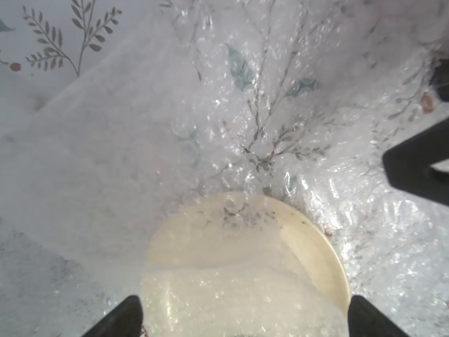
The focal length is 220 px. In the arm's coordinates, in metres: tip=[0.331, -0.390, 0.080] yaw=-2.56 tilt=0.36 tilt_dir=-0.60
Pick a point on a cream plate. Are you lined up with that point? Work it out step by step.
Cream plate: pixel (249, 247)
Going straight down, the gripper lands at: (261, 243)
Offset right in the picture ≈ -0.010 m
Offset up in the picture ≈ -0.004 m
Picture right, in the arm's axes = (cos(yaw), sin(yaw)) = (cos(-2.56), sin(-2.56)) = (-0.836, -0.549)
Picture up, in the arm's axes = (-sin(yaw), cos(yaw)) = (0.549, -0.836)
Move = offset right × picture right + offset up × picture up = -0.010 × (-0.836, -0.549) + (-0.004) × (0.549, -0.836) = (0.006, 0.009) m
Target = tip + move = (0.331, -0.390) + (0.006, 0.009) = (0.337, -0.381) m
Distance to move = √(0.006² + 0.009²) = 0.011 m
Lined up (within 0.02 m)? 0.011 < 0.02, so yes
